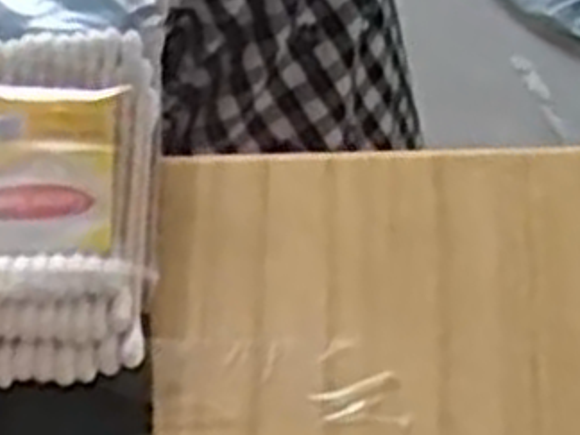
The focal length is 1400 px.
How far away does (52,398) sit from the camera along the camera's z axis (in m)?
0.313

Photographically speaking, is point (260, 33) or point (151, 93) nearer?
point (151, 93)

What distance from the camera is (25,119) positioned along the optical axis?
13.25 inches

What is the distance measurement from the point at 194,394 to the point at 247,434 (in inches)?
0.60

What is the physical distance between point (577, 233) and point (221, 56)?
180 millimetres

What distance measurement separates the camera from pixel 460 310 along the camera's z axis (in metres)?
0.323

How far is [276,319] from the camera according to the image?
32.2 centimetres

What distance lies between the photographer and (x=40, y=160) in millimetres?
331

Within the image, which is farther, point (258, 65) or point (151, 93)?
point (258, 65)

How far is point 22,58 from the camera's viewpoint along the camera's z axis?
13.59 inches

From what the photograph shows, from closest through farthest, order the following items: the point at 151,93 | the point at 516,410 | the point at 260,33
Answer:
the point at 516,410
the point at 151,93
the point at 260,33

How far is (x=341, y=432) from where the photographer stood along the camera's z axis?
0.307m

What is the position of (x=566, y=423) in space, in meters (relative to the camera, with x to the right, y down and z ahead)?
(0.061, 0.045, 0.309)

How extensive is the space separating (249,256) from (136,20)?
68 mm

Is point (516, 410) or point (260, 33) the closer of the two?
point (516, 410)

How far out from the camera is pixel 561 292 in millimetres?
326

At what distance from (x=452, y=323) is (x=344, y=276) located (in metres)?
0.027

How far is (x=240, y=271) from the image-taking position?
330 millimetres

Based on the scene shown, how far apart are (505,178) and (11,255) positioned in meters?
0.120

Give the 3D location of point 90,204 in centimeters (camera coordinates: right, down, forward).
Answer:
(-4.6, -0.3, 32.5)

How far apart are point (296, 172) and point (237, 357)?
0.051m

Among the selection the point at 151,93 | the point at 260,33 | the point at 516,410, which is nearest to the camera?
the point at 516,410

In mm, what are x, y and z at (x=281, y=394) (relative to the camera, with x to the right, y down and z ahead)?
(-2, 39, 313)
